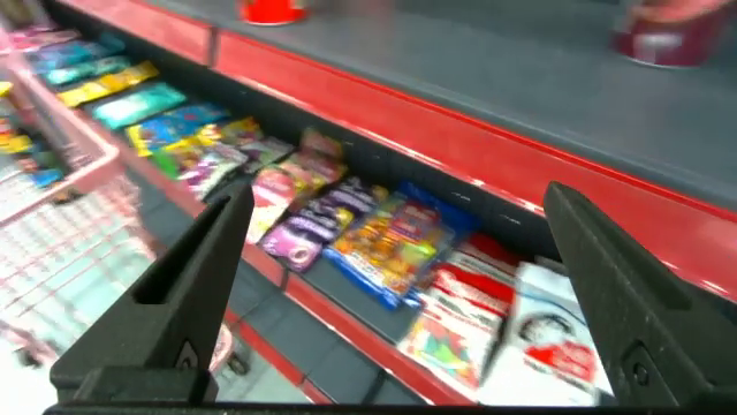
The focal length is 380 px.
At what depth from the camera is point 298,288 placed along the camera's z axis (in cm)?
66.8

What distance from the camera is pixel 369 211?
0.745m

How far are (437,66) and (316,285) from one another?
450mm

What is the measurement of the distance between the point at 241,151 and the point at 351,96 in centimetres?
68.8

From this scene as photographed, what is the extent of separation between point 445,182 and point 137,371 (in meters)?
0.690

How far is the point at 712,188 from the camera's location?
0.191m

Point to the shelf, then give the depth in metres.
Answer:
(484, 81), 0.284 metres

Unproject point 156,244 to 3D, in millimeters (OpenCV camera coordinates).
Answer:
(-671, 107, 1197)

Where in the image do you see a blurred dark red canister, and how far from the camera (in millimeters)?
[666, 35], 283 millimeters

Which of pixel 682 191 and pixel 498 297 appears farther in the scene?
pixel 498 297

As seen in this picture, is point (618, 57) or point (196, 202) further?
point (196, 202)

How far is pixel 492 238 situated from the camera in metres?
0.711

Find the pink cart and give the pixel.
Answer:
(58, 231)

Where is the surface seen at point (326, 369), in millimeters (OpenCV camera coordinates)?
(-105, 400, 959)

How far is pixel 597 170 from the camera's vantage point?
8.22 inches

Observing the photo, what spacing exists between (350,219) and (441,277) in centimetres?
21.5

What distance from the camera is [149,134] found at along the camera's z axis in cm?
92.6

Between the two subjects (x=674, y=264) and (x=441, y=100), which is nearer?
(x=674, y=264)

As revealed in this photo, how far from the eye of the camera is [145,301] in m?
0.079

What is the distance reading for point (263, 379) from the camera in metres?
1.054
